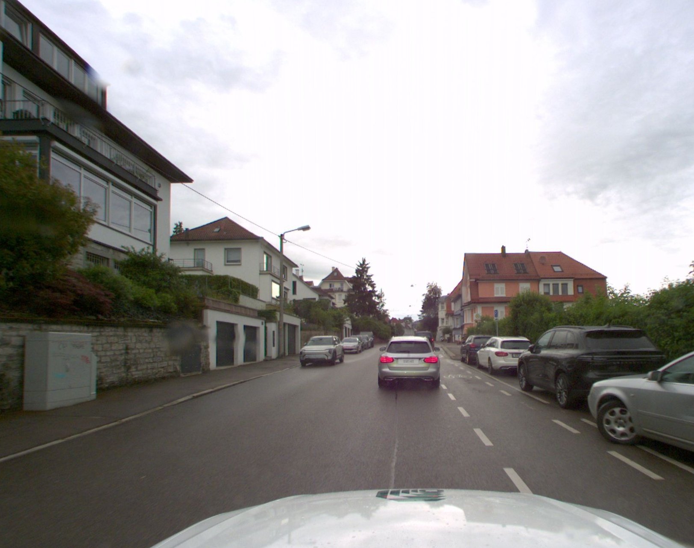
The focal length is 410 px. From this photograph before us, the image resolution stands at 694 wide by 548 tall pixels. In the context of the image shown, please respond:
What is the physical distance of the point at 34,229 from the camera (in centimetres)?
1031

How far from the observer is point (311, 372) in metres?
17.3

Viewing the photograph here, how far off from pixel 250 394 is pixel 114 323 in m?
4.41

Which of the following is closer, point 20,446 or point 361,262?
point 20,446

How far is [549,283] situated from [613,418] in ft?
172

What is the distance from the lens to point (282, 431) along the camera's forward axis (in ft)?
22.4

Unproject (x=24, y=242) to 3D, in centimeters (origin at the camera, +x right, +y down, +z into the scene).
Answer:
(-682, -57, 1024)

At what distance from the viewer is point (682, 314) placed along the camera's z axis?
29.3 ft

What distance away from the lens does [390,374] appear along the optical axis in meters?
10.5

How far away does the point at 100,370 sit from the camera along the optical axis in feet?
39.6

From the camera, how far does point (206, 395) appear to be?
11.8 meters

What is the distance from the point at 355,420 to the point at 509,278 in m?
50.3

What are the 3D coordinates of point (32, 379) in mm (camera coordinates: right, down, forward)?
(-6614, 2297, 9680)

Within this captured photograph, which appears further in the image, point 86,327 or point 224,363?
point 224,363

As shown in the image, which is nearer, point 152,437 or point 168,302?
point 152,437

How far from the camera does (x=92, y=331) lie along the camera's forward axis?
12.0 metres

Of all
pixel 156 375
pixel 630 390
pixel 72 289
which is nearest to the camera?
pixel 630 390

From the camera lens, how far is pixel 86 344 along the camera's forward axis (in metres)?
10.8

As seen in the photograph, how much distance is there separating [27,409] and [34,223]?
3.99 meters

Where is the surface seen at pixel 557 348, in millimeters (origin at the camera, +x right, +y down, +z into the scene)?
(4651, 1570, 8394)

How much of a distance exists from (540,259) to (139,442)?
188ft

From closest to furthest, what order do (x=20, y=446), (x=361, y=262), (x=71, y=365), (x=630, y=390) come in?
(x=630, y=390)
(x=20, y=446)
(x=71, y=365)
(x=361, y=262)

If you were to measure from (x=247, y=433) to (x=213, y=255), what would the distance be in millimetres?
38714
